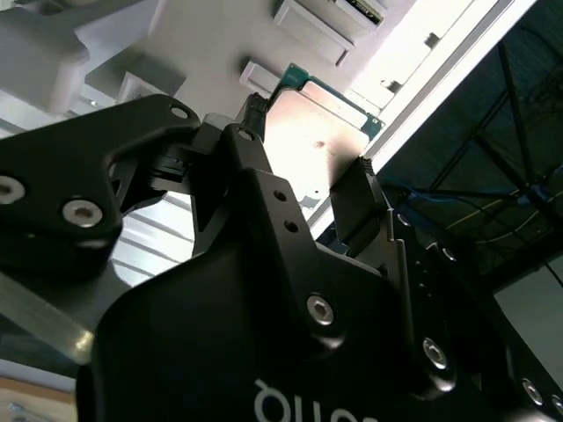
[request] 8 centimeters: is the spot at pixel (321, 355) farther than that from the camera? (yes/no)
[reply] no
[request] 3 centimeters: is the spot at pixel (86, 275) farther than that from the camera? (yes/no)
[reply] yes
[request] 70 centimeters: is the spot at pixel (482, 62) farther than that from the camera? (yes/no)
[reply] yes
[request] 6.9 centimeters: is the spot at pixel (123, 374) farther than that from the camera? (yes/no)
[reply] no
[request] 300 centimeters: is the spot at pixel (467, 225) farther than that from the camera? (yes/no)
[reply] no
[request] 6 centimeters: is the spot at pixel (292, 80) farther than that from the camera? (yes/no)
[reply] yes
